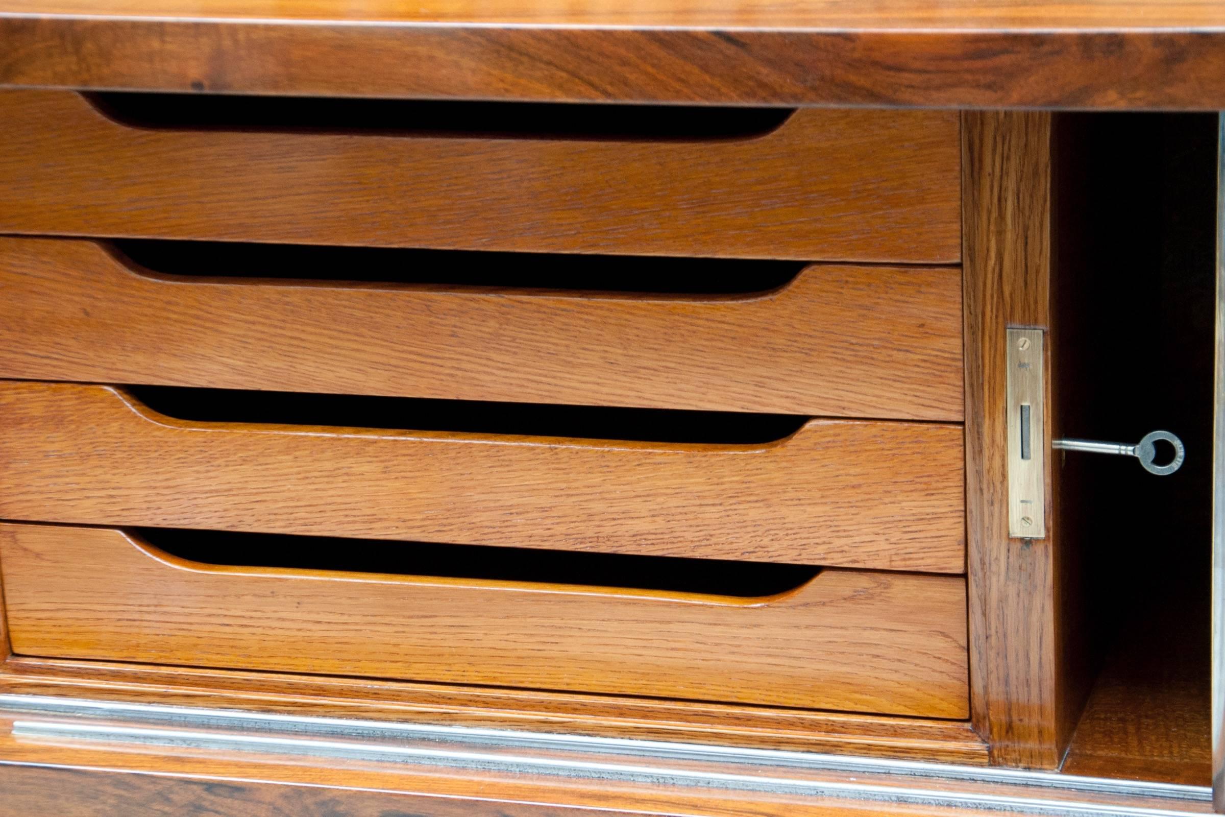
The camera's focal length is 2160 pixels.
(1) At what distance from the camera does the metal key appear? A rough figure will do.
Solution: ~32 in
